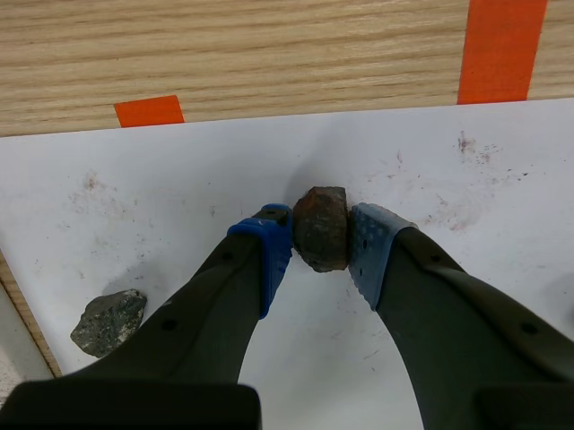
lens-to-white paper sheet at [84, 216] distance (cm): 12.3
